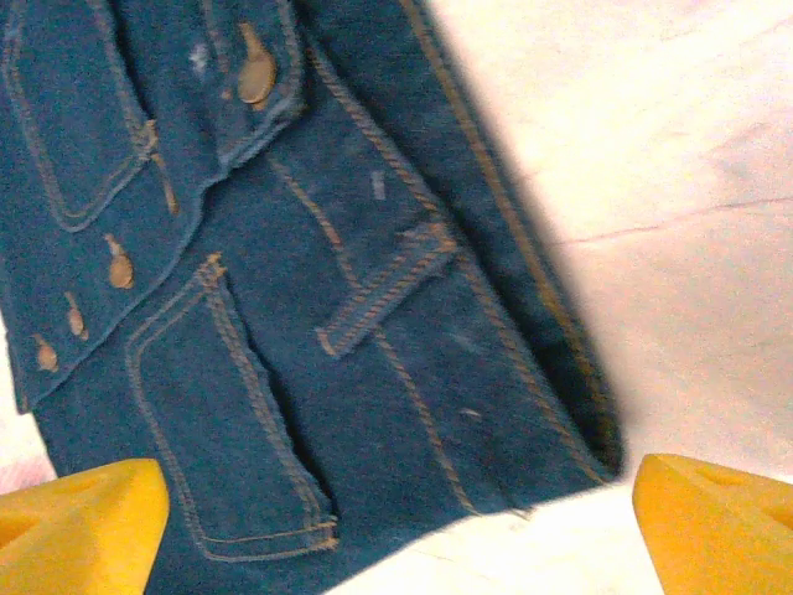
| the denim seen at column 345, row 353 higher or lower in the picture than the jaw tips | higher |
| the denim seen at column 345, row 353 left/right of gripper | left |
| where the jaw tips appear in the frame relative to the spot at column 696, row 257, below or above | below |
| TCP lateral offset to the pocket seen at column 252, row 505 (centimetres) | left by 6.6 |
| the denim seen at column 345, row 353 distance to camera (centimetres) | 16.8 |
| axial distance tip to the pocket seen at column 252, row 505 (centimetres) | 9.1 |
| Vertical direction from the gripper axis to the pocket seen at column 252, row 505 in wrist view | down |
